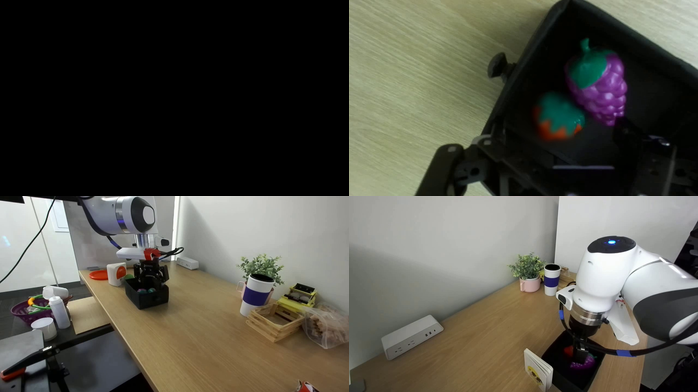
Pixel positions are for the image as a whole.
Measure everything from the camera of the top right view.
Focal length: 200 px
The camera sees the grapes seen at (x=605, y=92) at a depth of 14.7 centimetres.
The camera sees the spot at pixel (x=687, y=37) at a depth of 17.0 centimetres.
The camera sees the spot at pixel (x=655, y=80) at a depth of 18.3 centimetres.
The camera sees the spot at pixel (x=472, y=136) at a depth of 24.0 centimetres.
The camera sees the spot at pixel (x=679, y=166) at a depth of 11.2 centimetres.
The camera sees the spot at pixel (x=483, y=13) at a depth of 18.6 centimetres.
